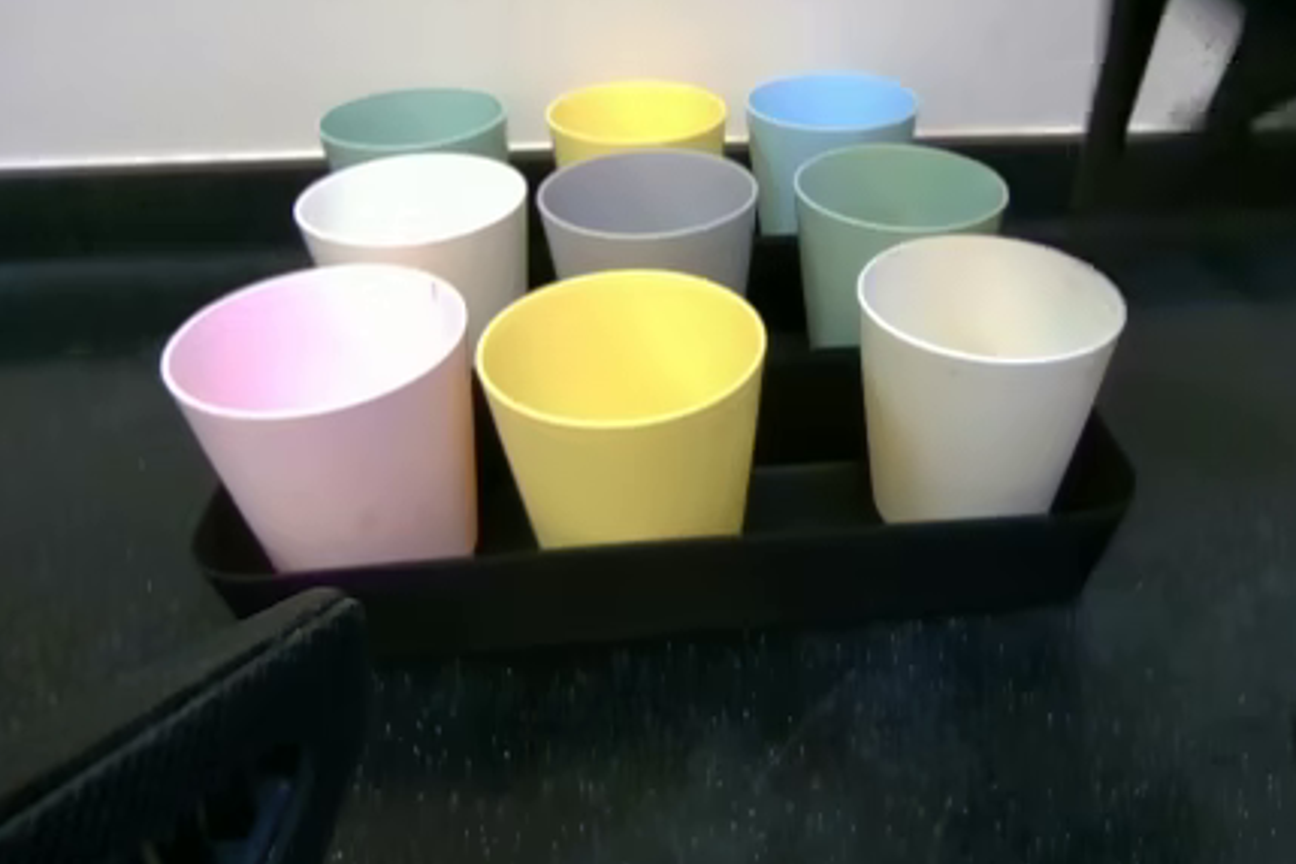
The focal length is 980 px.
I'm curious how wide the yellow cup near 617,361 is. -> The real-world width of the yellow cup near 617,361 is close to 6.8 cm.
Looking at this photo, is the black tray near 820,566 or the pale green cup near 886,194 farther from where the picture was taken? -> Comparing the black tray near 820,566 with the pale green cup near 886,194, the object at greater depth is the pale green cup.
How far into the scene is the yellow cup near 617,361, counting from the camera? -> Relative to the camera, the yellow cup near 617,361 sits at a depth of 30.3 cm.
